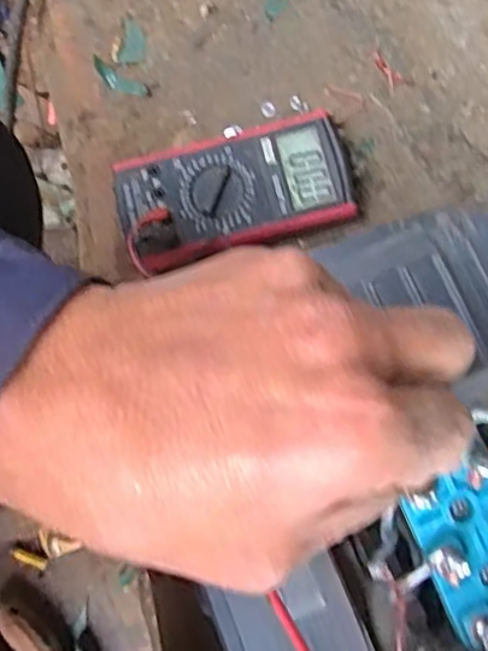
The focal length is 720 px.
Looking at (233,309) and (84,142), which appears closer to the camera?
(233,309)

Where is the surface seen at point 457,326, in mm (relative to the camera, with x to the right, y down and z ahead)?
(64, 0, 214)

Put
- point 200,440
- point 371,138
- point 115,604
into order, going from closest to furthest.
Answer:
point 200,440 → point 371,138 → point 115,604

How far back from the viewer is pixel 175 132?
59.9cm

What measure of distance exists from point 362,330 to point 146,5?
52.6 cm

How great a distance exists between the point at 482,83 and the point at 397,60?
75 millimetres

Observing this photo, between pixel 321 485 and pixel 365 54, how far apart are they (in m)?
0.50

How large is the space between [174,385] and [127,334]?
20 millimetres

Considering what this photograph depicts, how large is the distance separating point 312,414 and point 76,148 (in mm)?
536

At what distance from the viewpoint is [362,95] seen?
575 mm

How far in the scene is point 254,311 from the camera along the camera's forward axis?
18.9 cm

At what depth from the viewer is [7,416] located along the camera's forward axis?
0.18 m

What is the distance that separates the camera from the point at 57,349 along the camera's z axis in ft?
0.62

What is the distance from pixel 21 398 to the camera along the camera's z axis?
0.18 metres

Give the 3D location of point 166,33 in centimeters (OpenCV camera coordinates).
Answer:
(-6.9, -25.8, 60.6)

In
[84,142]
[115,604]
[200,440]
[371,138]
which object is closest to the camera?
[200,440]

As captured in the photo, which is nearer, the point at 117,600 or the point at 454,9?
the point at 454,9

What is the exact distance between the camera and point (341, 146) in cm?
56.5

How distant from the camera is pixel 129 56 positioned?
619 mm

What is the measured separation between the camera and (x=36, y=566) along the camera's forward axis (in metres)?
0.74

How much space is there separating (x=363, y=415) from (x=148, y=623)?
2.045 feet

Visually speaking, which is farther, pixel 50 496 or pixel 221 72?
pixel 221 72

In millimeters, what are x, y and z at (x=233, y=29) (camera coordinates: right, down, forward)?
(-10, -259, 598)
